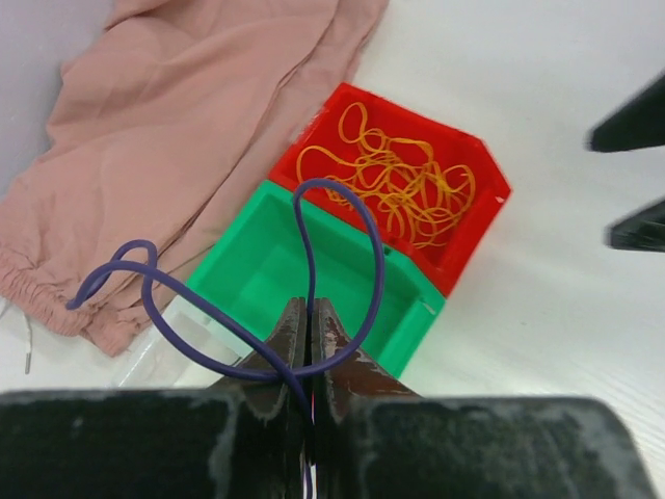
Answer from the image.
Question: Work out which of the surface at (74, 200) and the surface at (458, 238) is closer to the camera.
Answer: surface at (458, 238)

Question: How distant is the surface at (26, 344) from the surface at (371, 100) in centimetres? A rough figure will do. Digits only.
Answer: 41

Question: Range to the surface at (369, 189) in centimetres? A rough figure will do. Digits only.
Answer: 45

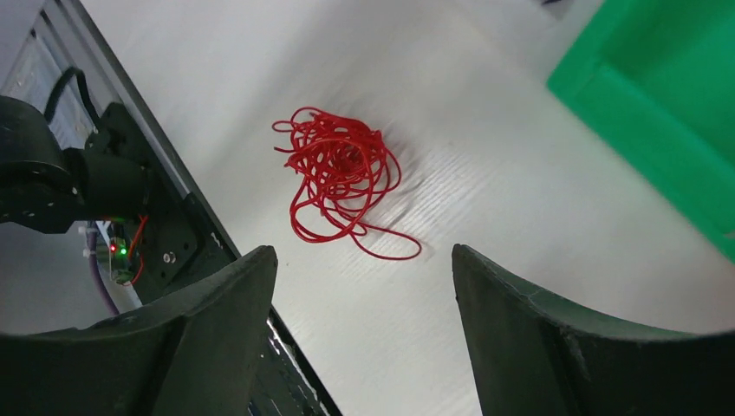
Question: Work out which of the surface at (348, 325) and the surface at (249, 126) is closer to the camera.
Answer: surface at (348, 325)

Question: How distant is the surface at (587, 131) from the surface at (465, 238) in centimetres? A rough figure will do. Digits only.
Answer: 9

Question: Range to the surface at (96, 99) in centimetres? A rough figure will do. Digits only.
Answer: 41

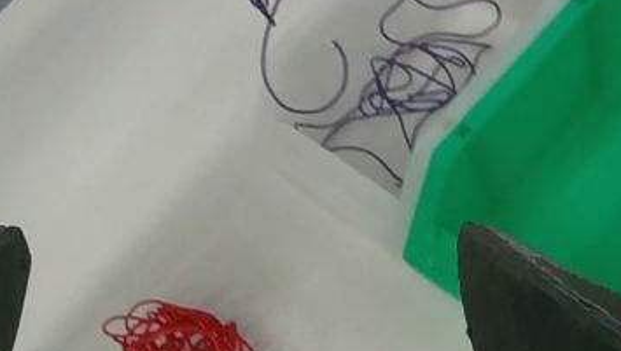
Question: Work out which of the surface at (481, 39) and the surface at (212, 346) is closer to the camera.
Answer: surface at (212, 346)

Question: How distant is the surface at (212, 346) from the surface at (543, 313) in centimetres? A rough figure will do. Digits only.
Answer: 31

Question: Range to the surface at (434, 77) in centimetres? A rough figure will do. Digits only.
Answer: 47

